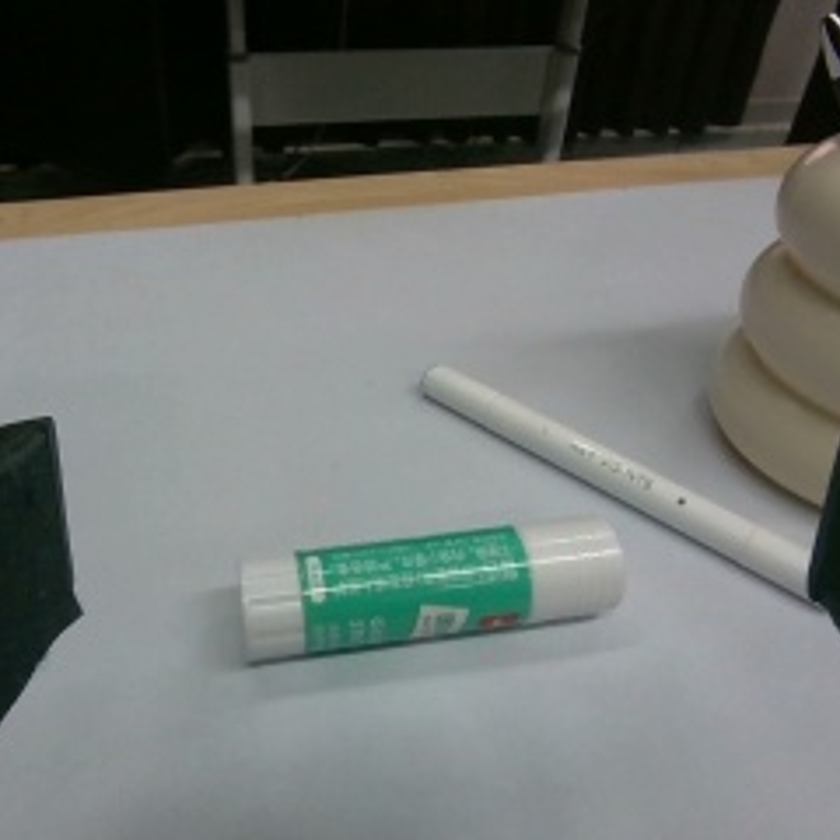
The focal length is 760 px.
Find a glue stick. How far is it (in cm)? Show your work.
Position in the image: (334, 600)
Opposite edges: (244, 610), (619, 561)
Span in pixels = √((619 − 244)² + (610 − 561)²) = 378 px
True span ≈ 9.4 cm
Distance = focal length × true span / span in pixels = 760 × 9.4 / 378 = 18.9 cm
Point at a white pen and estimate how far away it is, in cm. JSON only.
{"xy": [652, 495], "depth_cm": 23.1}
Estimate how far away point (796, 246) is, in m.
0.22
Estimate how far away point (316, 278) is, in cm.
34.8
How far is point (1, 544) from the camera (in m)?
0.07
